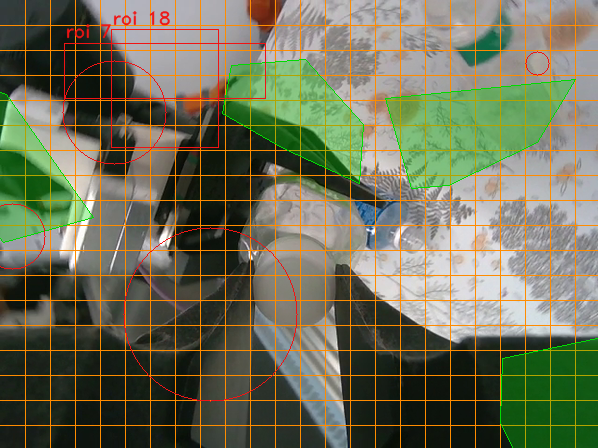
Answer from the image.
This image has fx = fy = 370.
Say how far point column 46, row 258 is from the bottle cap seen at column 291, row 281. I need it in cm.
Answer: 43.5
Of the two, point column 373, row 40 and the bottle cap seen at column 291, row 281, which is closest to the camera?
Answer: bottle cap seen at column 291, row 281
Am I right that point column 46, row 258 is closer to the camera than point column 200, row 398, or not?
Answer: no
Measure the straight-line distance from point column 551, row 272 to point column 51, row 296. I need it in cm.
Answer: 145.5
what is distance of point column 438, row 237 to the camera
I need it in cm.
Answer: 40.1
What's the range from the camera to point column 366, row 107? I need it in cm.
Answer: 50.4
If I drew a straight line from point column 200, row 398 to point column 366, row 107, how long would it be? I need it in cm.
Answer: 49.1
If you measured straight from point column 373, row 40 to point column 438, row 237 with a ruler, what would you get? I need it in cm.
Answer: 29.9
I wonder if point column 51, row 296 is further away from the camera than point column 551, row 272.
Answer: yes
